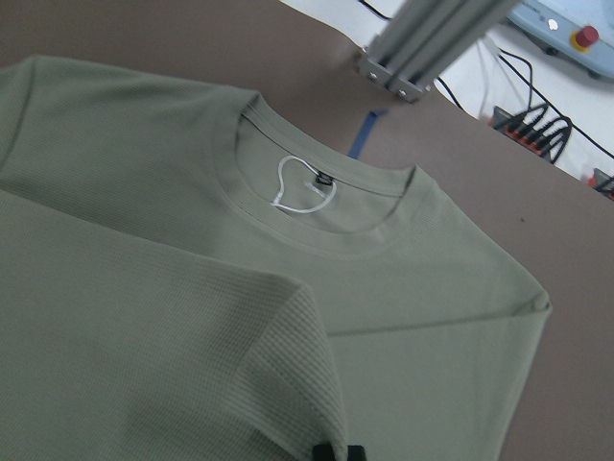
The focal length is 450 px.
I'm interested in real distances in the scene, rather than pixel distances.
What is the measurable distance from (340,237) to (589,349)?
0.280m

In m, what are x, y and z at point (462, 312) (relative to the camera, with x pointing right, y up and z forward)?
(0.141, -0.072, 0.406)

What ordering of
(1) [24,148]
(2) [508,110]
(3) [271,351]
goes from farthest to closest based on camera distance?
(2) [508,110] > (1) [24,148] > (3) [271,351]

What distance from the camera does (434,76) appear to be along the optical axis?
399mm

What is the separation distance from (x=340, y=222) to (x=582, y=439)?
307 millimetres

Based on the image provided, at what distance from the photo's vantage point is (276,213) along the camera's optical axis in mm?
373

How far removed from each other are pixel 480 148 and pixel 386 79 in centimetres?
12.2

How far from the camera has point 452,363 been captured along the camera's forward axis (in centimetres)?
39.0

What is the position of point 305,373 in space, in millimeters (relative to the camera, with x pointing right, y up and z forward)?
(-1, -54, 173)

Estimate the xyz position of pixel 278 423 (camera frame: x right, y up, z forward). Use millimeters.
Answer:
(-12, -76, 179)

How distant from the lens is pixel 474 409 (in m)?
0.386

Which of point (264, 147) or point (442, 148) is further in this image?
point (442, 148)

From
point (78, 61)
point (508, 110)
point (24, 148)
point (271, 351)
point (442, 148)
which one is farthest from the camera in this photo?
point (508, 110)

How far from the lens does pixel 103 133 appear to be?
345mm

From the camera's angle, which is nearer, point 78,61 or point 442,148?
point 78,61

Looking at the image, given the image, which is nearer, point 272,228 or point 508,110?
point 272,228

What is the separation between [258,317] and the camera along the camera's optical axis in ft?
0.699

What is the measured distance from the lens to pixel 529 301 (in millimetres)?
431

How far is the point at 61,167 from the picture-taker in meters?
0.331

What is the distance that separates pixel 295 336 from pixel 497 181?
0.347 meters

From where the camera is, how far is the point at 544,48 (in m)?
0.655

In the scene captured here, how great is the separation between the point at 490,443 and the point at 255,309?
283mm

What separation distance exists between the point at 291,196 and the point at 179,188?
91 millimetres
